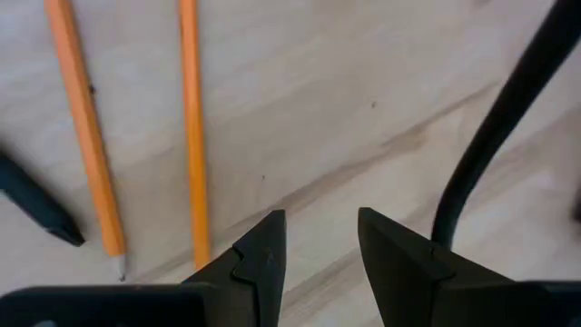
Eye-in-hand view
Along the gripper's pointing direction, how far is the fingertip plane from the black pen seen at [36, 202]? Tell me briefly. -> Around 0.009 meters forward.
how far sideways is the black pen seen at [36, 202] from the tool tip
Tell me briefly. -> Estimate: 0.114 meters left.
